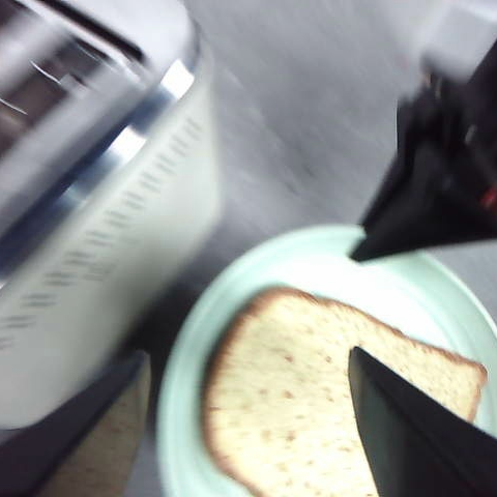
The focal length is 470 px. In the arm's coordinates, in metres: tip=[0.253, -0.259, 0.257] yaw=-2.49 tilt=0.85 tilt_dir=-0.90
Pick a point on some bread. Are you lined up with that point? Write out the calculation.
Bread: pixel (295, 413)
Going straight down, the gripper lands at: (260, 427)
Error right in the image: about 0.017 m
Error up in the image: about 0.006 m
Image right, in the arm's axes = (cos(yaw), sin(yaw)) = (cos(-2.49), sin(-2.49)) = (-0.795, -0.606)
Image up, in the arm's axes = (-sin(yaw), cos(yaw)) = (0.606, -0.795)
Move = error right * image right + error up * image up = 0.017 * (-0.795, -0.606) + 0.006 * (0.606, -0.795) = (-0.010, -0.015) m
Target = tip + move = (0.253, -0.259) + (-0.010, -0.015) = (0.243, -0.274) m
Distance to move = sqrt((-0.010)^2 + (-0.015)^2) = 0.018 m
Lined up (within 0.02 m)? 0.018 < 0.02, so yes
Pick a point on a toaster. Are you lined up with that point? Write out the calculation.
Toaster: pixel (67, 237)
Going straight down, the gripper lands at: (260, 427)
Error right in the image: about -0.086 m
Error up in the image: about 0.074 m
Image right, in the arm's axes = (cos(yaw), sin(yaw)) = (cos(-2.49), sin(-2.49)) = (-0.795, -0.606)
Image up, in the arm's axes = (-sin(yaw), cos(yaw)) = (0.606, -0.795)
Move = error right * image right + error up * image up = -0.086 * (-0.795, -0.606) + 0.074 * (0.606, -0.795) = (0.113, -0.007) m
Target = tip + move = (0.253, -0.259) + (0.113, -0.007) = (0.366, -0.266) m
Distance to move = sqrt(0.113^2 + (-0.007)^2) = 0.113 m
Lined up (within 0.02 m)? 0.113 >= 0.02, so no
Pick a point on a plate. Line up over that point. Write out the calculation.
Plate: pixel (450, 299)
Going straight down, the gripper lands at: (260, 427)
Error right in the image: about 0.112 m
Error up in the image: about 0.071 m
Image right, in the arm's axes = (cos(yaw), sin(yaw)) = (cos(-2.49), sin(-2.49)) = (-0.795, -0.606)
Image up, in the arm's axes = (-sin(yaw), cos(yaw)) = (0.606, -0.795)
Move = error right * image right + error up * image up = 0.112 * (-0.795, -0.606) + 0.071 * (0.606, -0.795) = (-0.046, -0.124) m
Target = tip + move = (0.253, -0.259) + (-0.046, -0.124) = (0.207, -0.383) m
Distance to move = sqrt((-0.046)^2 + (-0.124)^2) = 0.132 m
Lined up already (within 0.02 m)? 0.132 >= 0.02, so no
